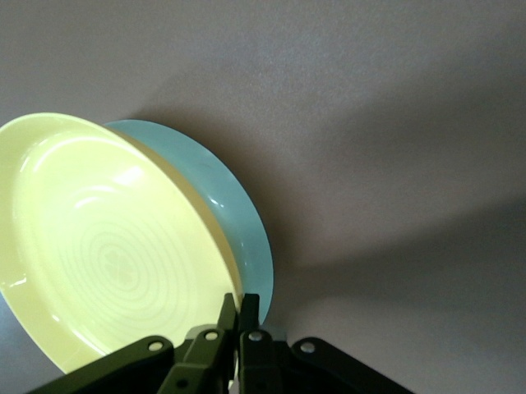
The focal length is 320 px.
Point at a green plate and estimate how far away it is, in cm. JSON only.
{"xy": [238, 222], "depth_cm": 17.6}
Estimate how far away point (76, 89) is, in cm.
20.5
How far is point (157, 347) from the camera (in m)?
0.11
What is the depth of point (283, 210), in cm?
17.7
